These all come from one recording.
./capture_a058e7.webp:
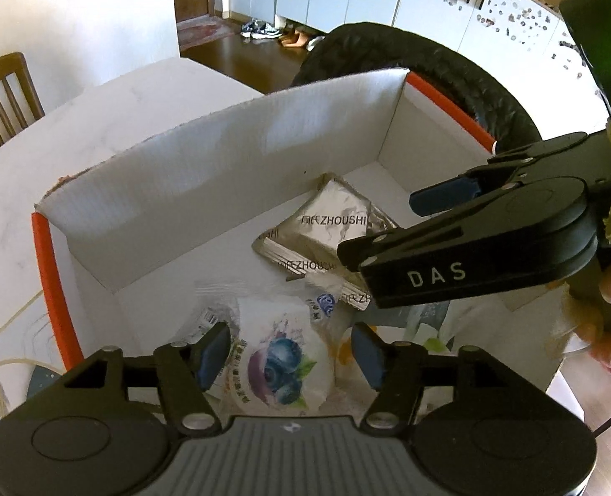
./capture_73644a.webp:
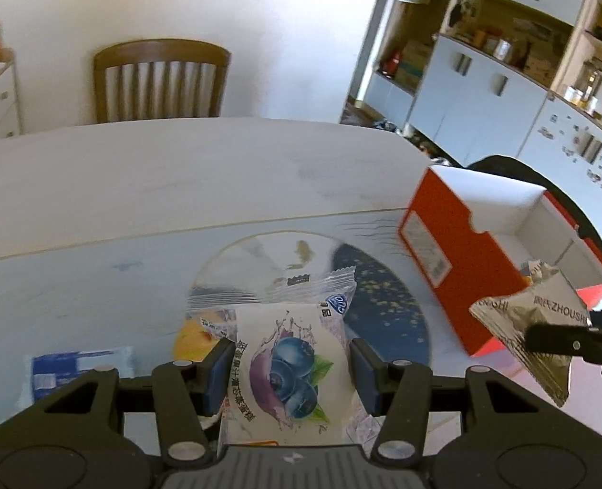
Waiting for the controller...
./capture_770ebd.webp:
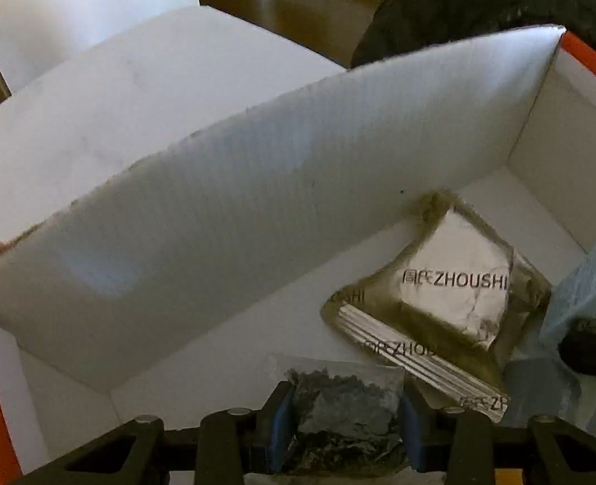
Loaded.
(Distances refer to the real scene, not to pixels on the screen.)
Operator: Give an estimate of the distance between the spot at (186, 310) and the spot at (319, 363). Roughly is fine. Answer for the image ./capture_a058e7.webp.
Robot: Best guess: 11 cm.
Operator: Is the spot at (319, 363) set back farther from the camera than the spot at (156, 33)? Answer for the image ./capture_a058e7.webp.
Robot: no
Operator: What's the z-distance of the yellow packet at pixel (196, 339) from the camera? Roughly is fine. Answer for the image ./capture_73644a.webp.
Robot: Roughly 24 cm from the viewpoint.
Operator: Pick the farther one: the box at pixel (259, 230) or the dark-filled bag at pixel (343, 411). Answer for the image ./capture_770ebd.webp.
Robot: Looks like the box.
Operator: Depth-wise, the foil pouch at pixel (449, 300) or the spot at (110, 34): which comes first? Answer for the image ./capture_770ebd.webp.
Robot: The foil pouch at pixel (449, 300) is closer.
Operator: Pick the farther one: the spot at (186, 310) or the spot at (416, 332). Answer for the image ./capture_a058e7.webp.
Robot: The spot at (186, 310) is farther.
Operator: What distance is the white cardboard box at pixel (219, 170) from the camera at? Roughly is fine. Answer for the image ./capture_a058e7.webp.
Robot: Looks like 19 cm.
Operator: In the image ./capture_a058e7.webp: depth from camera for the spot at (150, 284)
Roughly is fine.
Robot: About 22 cm from the camera.
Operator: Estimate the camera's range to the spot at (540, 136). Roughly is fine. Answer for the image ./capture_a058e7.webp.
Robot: Roughly 40 cm from the viewpoint.
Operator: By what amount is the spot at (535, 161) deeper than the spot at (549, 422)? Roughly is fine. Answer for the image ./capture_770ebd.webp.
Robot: Around 15 cm deeper.
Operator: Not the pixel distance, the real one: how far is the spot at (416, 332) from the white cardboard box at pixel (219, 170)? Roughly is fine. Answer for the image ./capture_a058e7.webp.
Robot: My estimate is 15 cm.
